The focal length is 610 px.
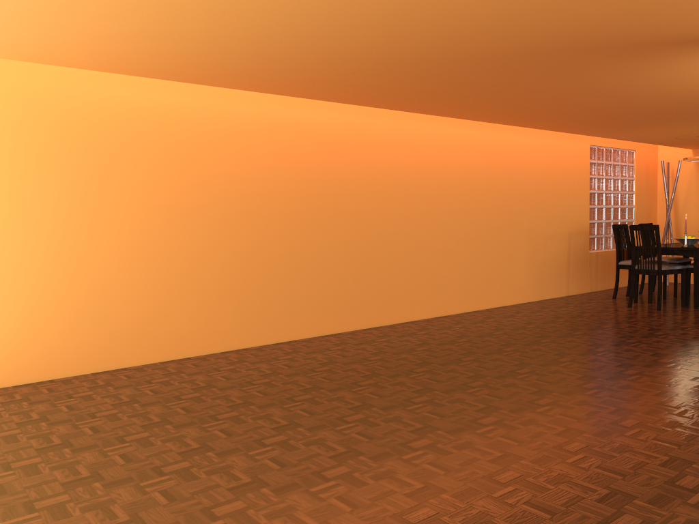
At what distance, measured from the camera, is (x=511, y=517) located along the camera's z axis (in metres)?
1.80

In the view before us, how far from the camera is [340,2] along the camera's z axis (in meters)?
2.28

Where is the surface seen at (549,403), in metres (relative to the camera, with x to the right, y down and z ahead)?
(0.96, 0.68, 2.89)

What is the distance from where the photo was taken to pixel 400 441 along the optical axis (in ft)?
8.01

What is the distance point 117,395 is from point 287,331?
1561 millimetres

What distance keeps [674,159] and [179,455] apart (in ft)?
25.2

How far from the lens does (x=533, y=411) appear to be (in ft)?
9.14

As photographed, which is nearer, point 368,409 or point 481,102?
point 368,409

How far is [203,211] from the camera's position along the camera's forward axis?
13.4 feet

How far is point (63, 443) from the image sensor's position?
2.49 m

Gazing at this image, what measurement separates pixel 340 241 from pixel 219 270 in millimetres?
1062

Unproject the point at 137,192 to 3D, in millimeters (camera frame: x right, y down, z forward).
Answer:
(-1331, -435, 3801)

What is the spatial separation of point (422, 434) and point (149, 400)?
4.74ft

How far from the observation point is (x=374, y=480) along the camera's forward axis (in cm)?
207

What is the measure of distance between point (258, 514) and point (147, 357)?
228cm

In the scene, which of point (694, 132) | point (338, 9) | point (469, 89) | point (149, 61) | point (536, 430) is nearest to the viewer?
point (338, 9)

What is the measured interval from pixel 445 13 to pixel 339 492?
1.86 metres

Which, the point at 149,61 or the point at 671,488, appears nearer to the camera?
the point at 671,488

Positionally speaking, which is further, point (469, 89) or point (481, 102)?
point (481, 102)

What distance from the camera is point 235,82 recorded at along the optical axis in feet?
11.7

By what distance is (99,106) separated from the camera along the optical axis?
3638 mm

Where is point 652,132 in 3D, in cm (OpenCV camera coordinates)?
(300, -129, 601)

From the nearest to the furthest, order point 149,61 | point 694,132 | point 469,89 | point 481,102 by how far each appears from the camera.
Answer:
point 149,61 → point 469,89 → point 481,102 → point 694,132
